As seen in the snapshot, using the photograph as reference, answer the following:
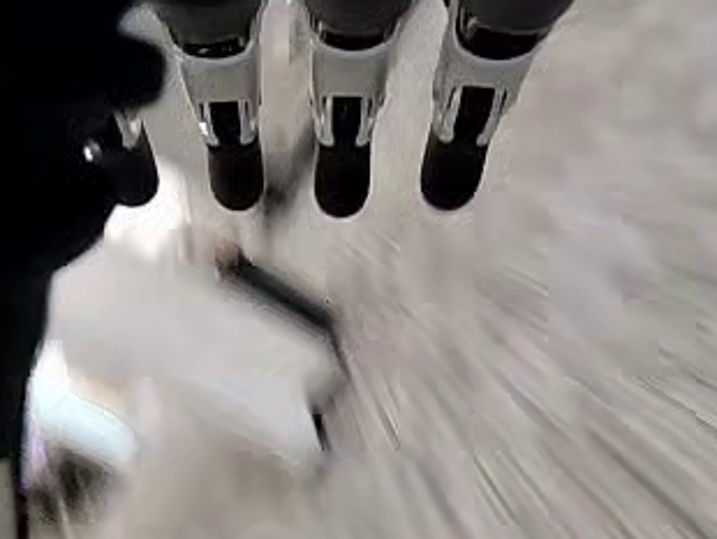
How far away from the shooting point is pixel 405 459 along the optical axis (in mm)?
1434

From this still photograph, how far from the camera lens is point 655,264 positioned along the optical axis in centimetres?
119.0

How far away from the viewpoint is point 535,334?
1.34m

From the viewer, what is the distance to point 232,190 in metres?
0.20

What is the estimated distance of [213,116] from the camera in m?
0.14

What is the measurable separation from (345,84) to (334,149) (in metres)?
0.02

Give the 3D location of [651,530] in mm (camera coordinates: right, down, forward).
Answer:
(353, 316, 885)

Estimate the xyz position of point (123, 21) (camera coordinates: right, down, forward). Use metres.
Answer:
(-0.020, -0.021, 0.065)

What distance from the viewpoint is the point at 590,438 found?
106.6 centimetres

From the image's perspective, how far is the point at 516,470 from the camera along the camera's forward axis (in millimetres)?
1147

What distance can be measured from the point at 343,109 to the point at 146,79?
3.56 inches

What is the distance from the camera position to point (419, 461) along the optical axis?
54.63 inches

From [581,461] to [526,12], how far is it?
1.03 metres

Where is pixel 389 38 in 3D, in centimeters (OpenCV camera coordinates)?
(0.5, -4.3, 14.6)

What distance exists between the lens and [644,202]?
4.328ft
